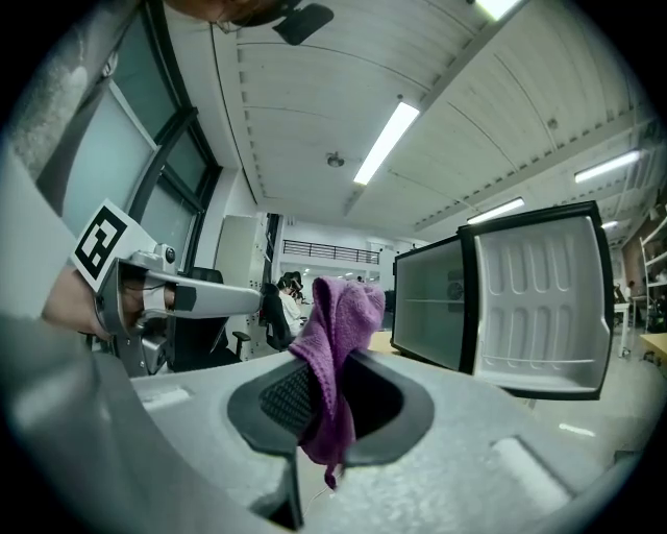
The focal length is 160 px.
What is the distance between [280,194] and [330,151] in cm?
141.8

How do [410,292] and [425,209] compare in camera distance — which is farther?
[425,209]

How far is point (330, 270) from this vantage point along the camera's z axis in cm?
511.4

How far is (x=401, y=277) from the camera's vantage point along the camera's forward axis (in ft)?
2.392

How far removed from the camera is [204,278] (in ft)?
3.778

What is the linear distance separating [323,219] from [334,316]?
334.7cm

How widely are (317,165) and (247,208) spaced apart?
4.417 feet

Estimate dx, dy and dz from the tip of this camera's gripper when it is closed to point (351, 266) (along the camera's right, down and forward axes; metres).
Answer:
(0.552, -0.069, 4.984)

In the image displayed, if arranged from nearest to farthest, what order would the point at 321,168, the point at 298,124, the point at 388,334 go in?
the point at 388,334
the point at 298,124
the point at 321,168

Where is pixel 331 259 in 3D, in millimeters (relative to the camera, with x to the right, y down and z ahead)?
(-100, -251, 5033)

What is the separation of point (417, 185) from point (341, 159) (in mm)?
1513

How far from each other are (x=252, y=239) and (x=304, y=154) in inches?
53.84

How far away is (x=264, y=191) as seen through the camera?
271.3 centimetres

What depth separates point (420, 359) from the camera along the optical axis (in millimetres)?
539

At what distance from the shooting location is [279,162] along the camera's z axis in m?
2.002

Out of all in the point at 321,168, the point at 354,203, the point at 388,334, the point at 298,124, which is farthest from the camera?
the point at 354,203

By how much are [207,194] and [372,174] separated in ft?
6.761

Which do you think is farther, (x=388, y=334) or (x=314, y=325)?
(x=388, y=334)

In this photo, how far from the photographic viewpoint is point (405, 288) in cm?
72.3

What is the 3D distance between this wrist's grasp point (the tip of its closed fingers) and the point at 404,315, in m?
0.709

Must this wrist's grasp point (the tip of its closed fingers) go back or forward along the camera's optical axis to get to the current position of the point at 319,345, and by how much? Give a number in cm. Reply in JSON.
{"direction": "back", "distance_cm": 2.4}

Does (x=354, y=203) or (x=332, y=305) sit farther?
(x=354, y=203)

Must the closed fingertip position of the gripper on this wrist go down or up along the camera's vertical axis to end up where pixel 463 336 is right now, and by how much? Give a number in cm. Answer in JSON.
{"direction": "down", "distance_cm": 12.9}

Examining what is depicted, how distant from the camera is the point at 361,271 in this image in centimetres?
514.7

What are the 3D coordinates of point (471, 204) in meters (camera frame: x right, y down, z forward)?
(2.482, -1.129, 2.212)

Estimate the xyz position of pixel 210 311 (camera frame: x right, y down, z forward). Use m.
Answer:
(-0.103, 0.037, 0.107)

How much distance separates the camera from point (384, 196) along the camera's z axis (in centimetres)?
272.7
